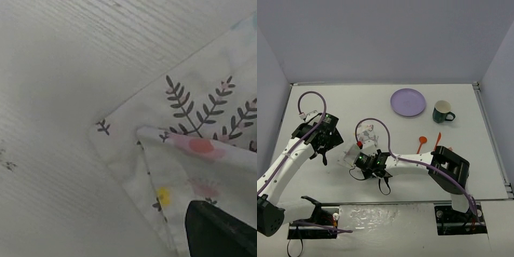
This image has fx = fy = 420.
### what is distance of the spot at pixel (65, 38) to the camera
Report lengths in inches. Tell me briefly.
10.8 inches from the camera.

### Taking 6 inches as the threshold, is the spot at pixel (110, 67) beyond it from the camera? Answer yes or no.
yes

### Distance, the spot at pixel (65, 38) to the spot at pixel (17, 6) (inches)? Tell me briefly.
Somewhere around 1.4 inches.

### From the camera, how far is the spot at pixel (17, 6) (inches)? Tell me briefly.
The camera is 10.5 inches from the spot at pixel (17, 6).

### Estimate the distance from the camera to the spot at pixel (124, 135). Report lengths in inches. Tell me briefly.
About 11.5 inches from the camera.

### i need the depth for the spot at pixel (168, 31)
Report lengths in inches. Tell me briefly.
Around 11.1 inches.

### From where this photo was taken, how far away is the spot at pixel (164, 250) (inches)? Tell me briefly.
Roughly 12.6 inches from the viewpoint.

